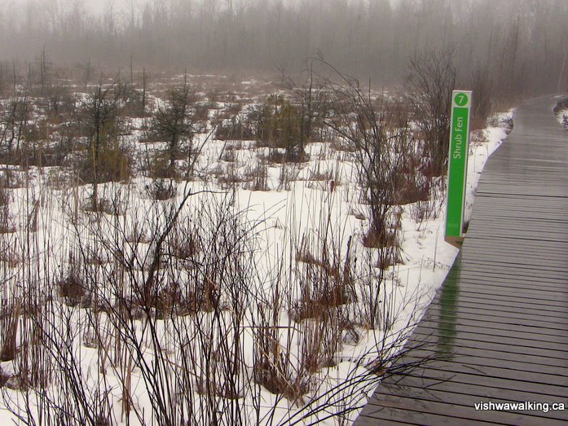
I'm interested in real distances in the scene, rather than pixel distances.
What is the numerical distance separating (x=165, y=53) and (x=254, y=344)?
38.6 m

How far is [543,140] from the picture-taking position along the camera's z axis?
10.8 meters

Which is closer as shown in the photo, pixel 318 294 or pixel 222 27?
pixel 318 294

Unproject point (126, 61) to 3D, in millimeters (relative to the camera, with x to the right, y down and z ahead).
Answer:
(-9465, -9122, 34132)

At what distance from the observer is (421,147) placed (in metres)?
8.68

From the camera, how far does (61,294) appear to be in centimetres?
385

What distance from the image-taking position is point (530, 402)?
7.12 ft

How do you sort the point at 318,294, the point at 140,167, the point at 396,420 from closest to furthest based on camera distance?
the point at 396,420, the point at 318,294, the point at 140,167

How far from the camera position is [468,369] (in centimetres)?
243

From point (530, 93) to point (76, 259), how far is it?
3150 centimetres

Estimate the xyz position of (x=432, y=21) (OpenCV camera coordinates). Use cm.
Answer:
(1155, -1491, 4415)

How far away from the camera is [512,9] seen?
167ft

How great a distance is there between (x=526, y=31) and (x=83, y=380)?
47922 mm

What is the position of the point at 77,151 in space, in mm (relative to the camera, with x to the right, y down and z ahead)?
(-3221, -955, 8862)

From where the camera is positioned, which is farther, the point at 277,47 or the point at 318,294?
the point at 277,47

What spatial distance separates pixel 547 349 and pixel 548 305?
0.62 meters

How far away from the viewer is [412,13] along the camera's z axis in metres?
45.6

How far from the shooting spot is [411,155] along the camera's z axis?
7.04 m

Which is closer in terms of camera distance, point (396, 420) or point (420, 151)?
point (396, 420)

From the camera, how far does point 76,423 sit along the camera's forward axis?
6.71ft

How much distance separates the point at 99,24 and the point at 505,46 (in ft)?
100

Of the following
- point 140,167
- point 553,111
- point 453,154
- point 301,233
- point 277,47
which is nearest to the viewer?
point 453,154

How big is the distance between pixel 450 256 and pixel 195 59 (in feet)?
115
